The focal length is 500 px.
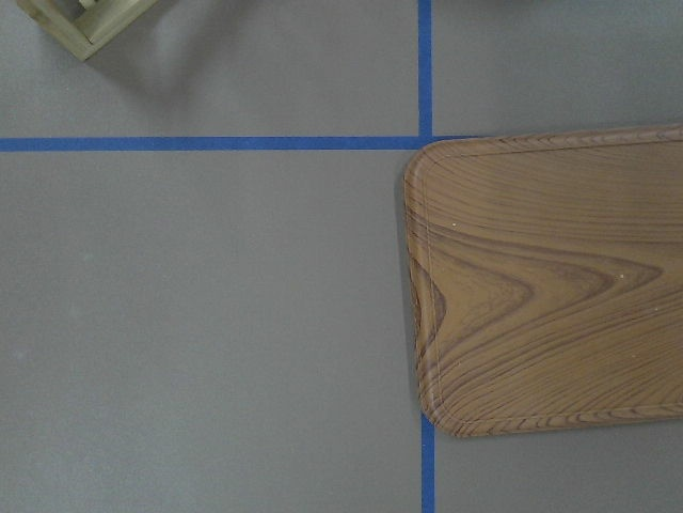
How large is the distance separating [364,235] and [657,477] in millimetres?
285

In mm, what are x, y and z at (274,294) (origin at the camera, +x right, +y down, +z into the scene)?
(-50, 26, 368)

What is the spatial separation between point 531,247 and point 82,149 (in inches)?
13.25

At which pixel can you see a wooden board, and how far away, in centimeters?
[543, 278], 35.8 centimeters

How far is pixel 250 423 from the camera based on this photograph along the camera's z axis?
36.6 cm

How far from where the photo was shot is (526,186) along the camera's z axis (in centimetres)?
35.9

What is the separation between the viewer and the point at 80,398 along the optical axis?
364mm

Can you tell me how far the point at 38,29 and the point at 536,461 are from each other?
489 millimetres

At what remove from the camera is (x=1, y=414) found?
0.363 meters

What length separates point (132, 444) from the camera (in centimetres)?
36.4

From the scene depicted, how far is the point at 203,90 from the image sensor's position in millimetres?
368

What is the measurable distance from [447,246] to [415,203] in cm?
3.8

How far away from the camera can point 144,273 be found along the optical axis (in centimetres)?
36.6

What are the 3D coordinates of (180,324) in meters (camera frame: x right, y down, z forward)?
(-0.119, 0.048, 0.366)

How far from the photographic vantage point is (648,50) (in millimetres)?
373
